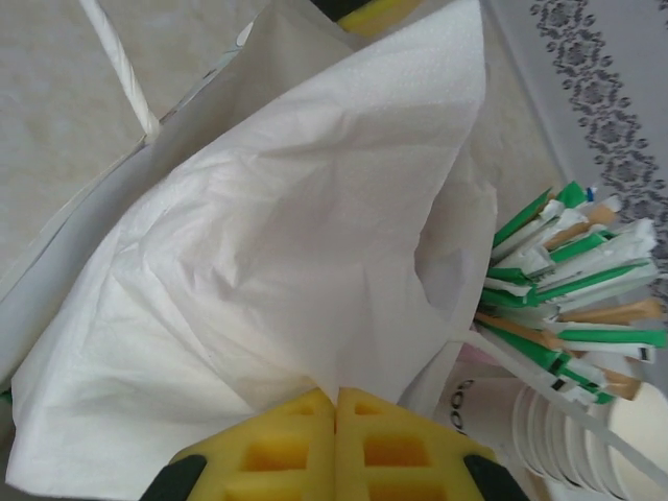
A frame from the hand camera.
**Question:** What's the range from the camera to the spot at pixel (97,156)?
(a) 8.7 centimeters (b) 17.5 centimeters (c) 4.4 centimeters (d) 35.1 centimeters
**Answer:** d

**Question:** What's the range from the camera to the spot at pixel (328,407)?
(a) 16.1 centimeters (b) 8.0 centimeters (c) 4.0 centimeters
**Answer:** b

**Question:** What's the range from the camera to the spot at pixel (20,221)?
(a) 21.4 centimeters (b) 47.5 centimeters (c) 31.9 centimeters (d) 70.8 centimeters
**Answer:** c

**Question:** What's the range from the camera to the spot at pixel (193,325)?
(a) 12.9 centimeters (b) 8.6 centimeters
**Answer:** b

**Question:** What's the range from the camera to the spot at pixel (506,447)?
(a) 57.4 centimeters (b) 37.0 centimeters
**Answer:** b

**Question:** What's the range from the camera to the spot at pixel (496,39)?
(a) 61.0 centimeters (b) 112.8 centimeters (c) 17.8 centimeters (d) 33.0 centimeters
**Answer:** a

